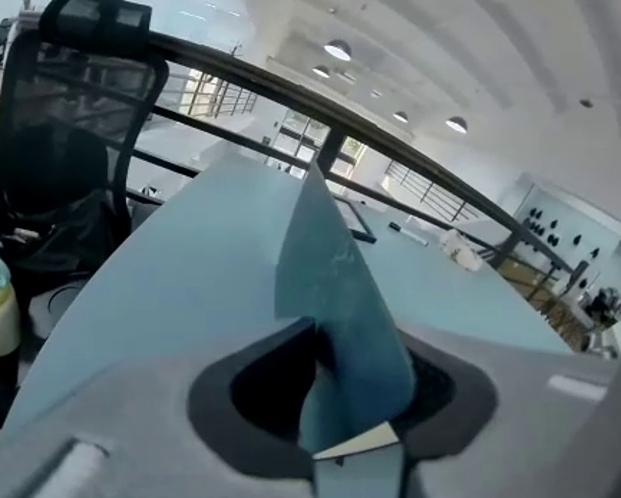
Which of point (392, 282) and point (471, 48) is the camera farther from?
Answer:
point (471, 48)
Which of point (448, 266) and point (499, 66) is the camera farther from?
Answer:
point (499, 66)
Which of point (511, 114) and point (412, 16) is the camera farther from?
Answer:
point (511, 114)
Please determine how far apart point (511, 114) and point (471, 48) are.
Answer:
1.96 m
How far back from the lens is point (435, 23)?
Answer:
2.06 m
